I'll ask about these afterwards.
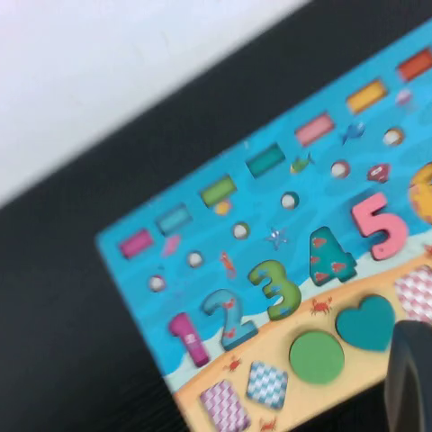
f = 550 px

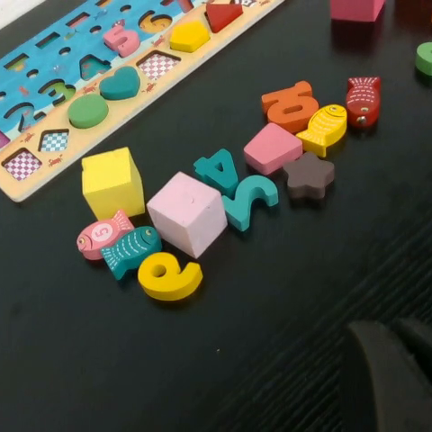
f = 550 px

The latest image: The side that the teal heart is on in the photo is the left.
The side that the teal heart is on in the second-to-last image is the right.
